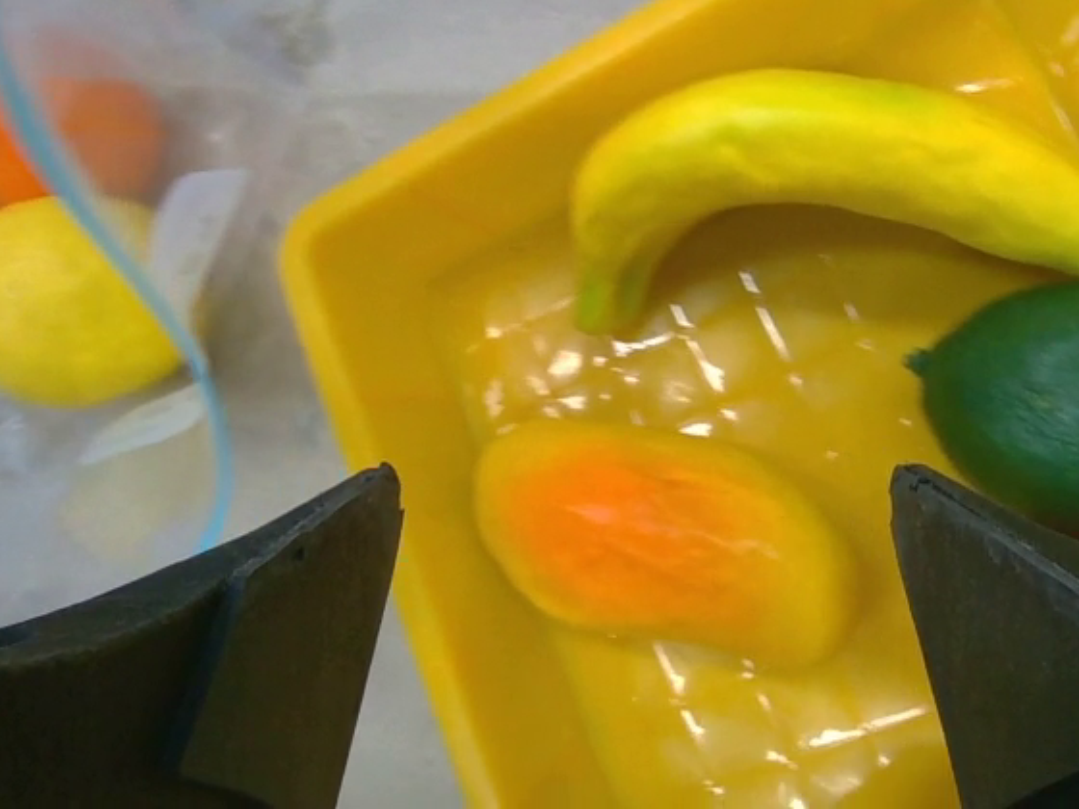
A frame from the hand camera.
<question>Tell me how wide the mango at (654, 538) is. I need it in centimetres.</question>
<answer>5.7</answer>
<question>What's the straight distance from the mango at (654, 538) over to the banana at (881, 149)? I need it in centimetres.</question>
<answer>11.5</answer>
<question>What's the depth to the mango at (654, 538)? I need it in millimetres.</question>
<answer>223</answer>
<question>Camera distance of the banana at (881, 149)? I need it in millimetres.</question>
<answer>204</answer>
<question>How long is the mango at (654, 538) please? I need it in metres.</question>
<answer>0.111</answer>
